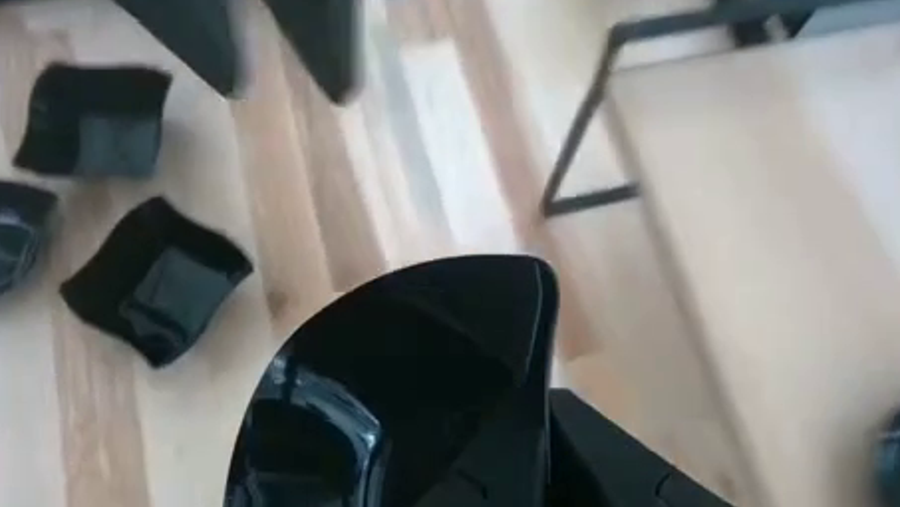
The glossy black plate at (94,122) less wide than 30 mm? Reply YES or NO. NO
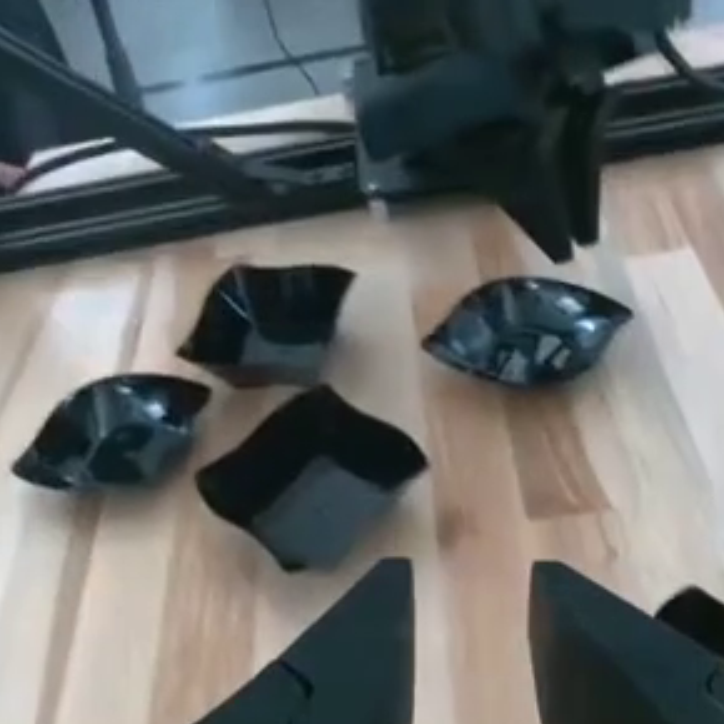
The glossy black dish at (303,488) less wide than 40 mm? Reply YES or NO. NO
